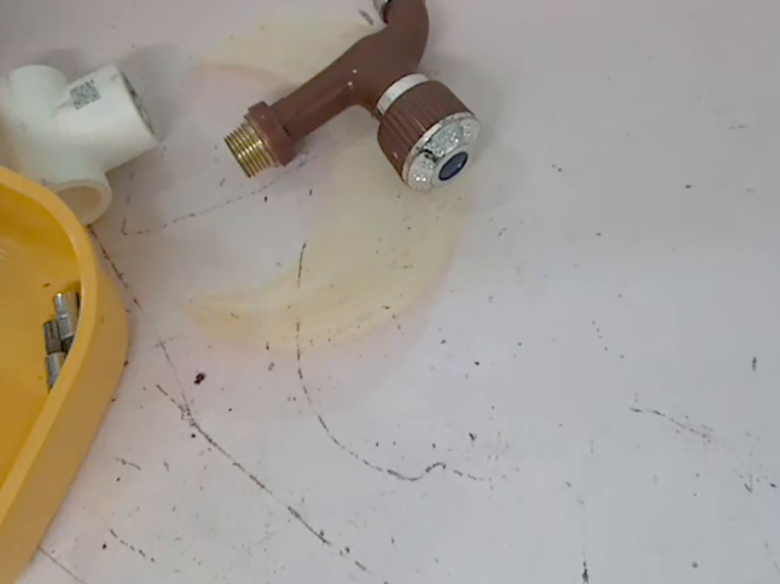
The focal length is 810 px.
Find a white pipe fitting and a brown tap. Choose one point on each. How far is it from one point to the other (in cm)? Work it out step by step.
White pipe fitting: pixel (74, 127), depth ≈ 33.1 cm
Brown tap: pixel (428, 132), depth ≈ 32.0 cm
Gap in the image plane ≈ 14.4 cm
Depth gap = 33.1 - 32.0 = 1.1 cm
Total distance = sqrt(gap in the image plane^2 + depth gap^2) = sqrt(14.4^2 + 1.1^2) = 14.4 cm
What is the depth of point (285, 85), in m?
0.37
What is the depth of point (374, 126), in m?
0.36
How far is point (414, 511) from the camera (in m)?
0.31
